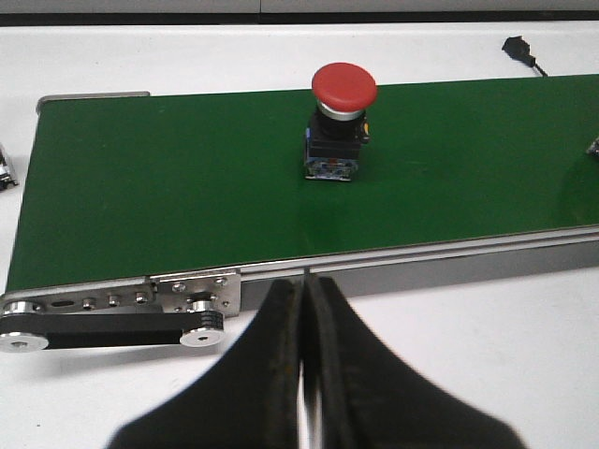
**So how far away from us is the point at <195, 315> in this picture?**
I'd estimate 0.280m.

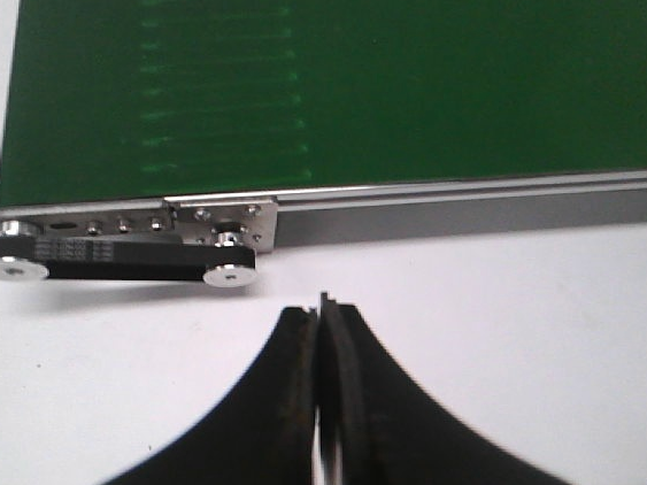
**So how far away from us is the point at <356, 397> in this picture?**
I'd estimate 0.083m.

